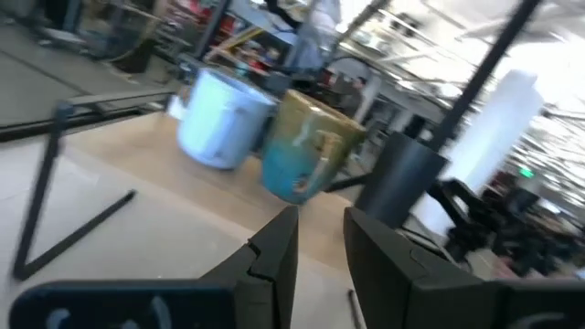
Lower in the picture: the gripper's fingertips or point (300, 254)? Point (300, 254).
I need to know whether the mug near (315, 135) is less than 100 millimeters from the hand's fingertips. No.
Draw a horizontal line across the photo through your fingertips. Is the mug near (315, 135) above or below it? Above.
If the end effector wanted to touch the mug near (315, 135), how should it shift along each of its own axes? Right: 11 millimeters, then down: 20 millimeters, then forward: 209 millimeters.
